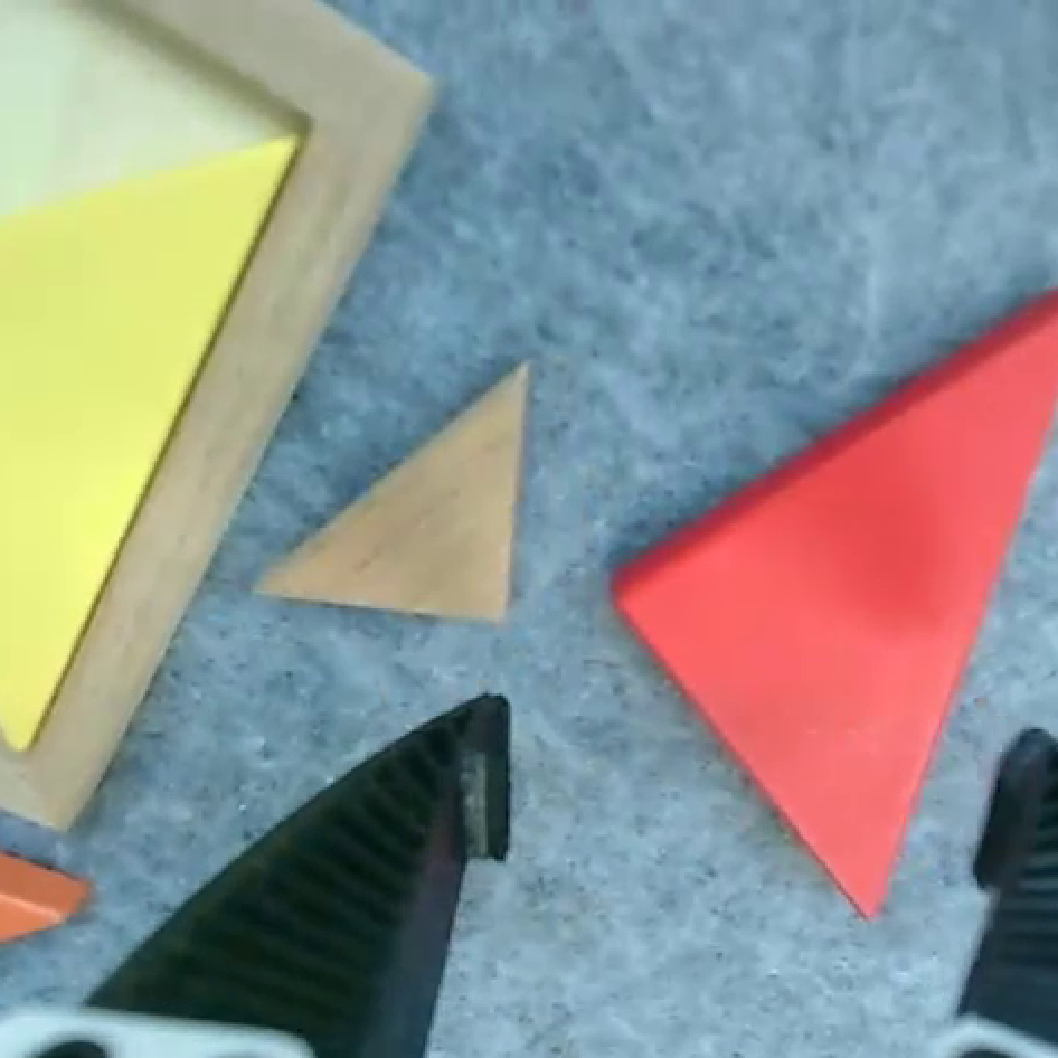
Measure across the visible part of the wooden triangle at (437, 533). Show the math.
True size ~ 2.6 cm
Edges: (387, 472), (503, 614)
Size in pixels = sqrt((503 - 387)**2 + (614 - 472)**2) = 183 px
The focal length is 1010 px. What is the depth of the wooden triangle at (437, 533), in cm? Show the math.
Distance = focal length * true size / size in pixels = 1010 * 2.6 / 183 = 14.3 cm
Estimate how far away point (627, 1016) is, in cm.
17.3
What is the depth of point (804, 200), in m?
0.12
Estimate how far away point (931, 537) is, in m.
0.13
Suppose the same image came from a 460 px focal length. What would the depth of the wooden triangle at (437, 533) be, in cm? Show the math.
Distance = focal length * true size / size in pixels = 460 * 2.6 / 183 = 6.5 cm
